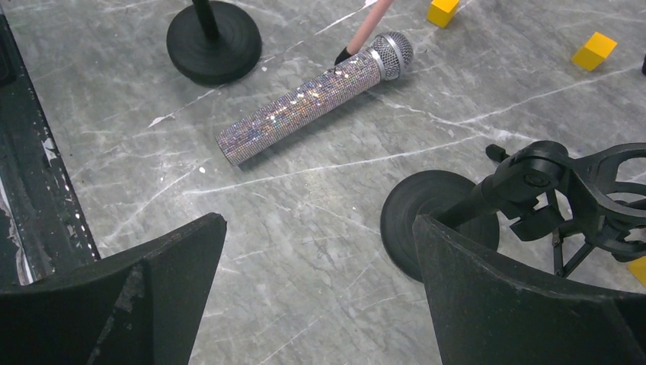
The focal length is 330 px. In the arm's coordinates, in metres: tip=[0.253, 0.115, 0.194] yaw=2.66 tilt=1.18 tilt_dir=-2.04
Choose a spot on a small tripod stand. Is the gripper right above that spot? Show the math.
Small tripod stand: pixel (535, 172)
Where the gripper would land: (333, 258)
Error right in the picture ≈ 0.104 m
Error up in the picture ≈ 0.024 m
Picture right, in the arm's axes = (cos(yaw), sin(yaw)) = (cos(2.66), sin(2.66)) = (-0.886, 0.463)
Picture up, in the arm's axes = (-sin(yaw), cos(yaw)) = (-0.463, -0.886)
Move = error right × picture right + error up × picture up = 0.104 × (-0.886, 0.463) + 0.024 × (-0.463, -0.886) = (-0.103, 0.027) m
Goal = tip + move = (0.253, 0.115) + (-0.103, 0.027) = (0.150, 0.142) m
Distance to move = √((-0.103)² + 0.027²) = 0.106 m
Lined up (within 0.02 m)? 0.106 ≥ 0.02, so no
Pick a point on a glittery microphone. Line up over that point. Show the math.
Glittery microphone: pixel (382, 61)
Where the gripper would land: (333, 258)
Error right in the picture ≈ 0.054 m
Error up in the picture ≈ 0.199 m
Picture right, in the arm's axes = (cos(yaw), sin(yaw)) = (cos(2.66), sin(2.66)) = (-0.886, 0.463)
Picture up, in the arm's axes = (-sin(yaw), cos(yaw)) = (-0.463, -0.886)
Move = error right × picture right + error up × picture up = 0.054 × (-0.886, 0.463) + 0.199 × (-0.463, -0.886) = (-0.140, -0.151) m
Goal = tip + move = (0.253, 0.115) + (-0.140, -0.151) = (0.113, -0.036) m
Distance to move = √((-0.140)² + (-0.151)²) = 0.206 m
Lined up already (within 0.02 m)? 0.206 ≥ 0.02, so no
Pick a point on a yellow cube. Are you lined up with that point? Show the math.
Yellow cube: pixel (588, 57)
Where the gripper would land: (333, 258)
Error right in the picture ≈ 0.286 m
Error up in the picture ≈ 0.216 m
Picture right, in the arm's axes = (cos(yaw), sin(yaw)) = (cos(2.66), sin(2.66)) = (-0.886, 0.463)
Picture up, in the arm's axes = (-sin(yaw), cos(yaw)) = (-0.463, -0.886)
Move = error right × picture right + error up × picture up = 0.286 × (-0.886, 0.463) + 0.216 × (-0.463, -0.886) = (-0.353, -0.059) m
Goal = tip + move = (0.253, 0.115) + (-0.353, -0.059) = (-0.100, 0.056) m
Distance to move = √((-0.353)² + (-0.059)²) = 0.358 m
Lined up (within 0.02 m)? 0.358 ≥ 0.02, so no
